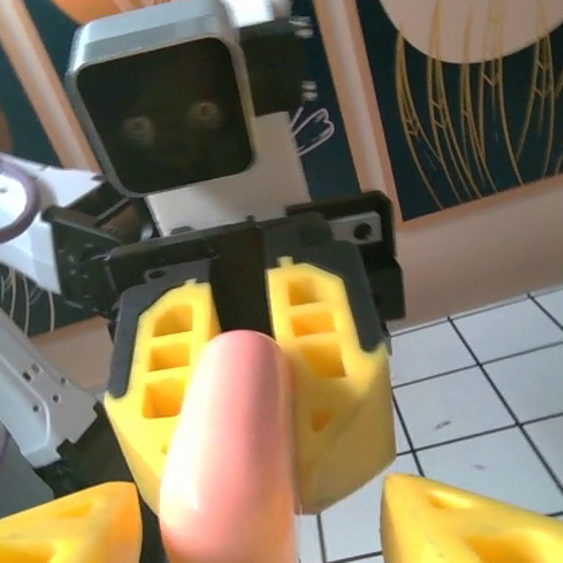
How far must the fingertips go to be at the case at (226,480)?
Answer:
0.017 m
